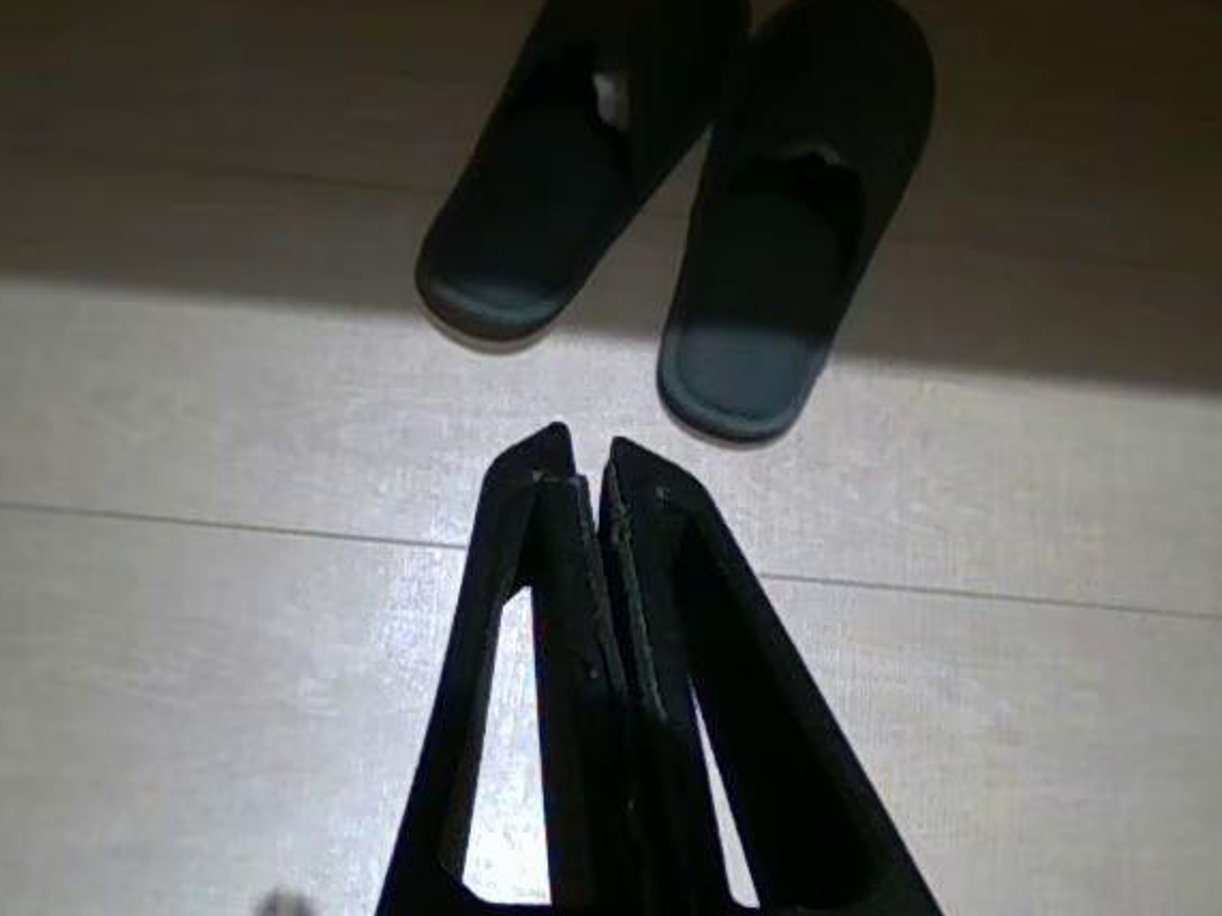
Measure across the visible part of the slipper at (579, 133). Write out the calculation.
Real size ≈ 9.6 cm
Edges: (504, 93), (661, 177)
Size in pixels = √((661 − 504)² + (177 − 93)²) = 178 px
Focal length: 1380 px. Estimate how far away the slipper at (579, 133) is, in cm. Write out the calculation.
Depth = focal length × real size ÷ size in pixels = 1380 × 9.6 ÷ 178 = 74.4 cm
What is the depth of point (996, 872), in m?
0.649
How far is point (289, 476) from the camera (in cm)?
68.3
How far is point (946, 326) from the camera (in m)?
0.732
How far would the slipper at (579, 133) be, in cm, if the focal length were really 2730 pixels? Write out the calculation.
Depth = focal length × real size ÷ size in pixels = 2730 × 9.6 ÷ 178 = 147.2 cm
